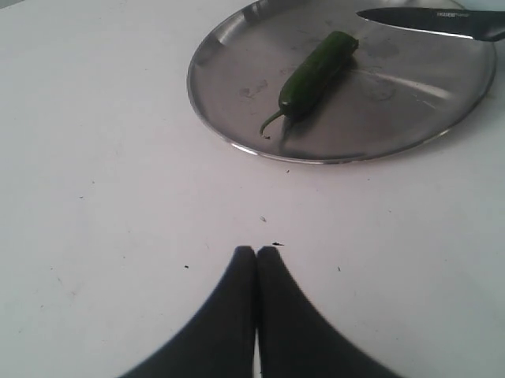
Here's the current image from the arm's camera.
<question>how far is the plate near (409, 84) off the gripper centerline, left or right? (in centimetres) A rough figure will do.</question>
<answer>Right 13 cm.</answer>
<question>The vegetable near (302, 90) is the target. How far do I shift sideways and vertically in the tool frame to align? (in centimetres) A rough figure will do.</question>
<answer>Right 4 cm and up 2 cm.</answer>
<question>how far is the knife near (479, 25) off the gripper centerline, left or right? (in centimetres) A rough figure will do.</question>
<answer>Right 19 cm.</answer>
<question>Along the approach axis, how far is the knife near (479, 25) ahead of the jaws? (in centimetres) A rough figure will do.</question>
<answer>~25 cm.</answer>
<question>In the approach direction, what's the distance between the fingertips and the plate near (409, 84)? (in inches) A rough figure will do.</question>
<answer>~9 in.</answer>
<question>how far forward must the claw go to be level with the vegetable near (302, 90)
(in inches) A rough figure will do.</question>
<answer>~9 in.</answer>
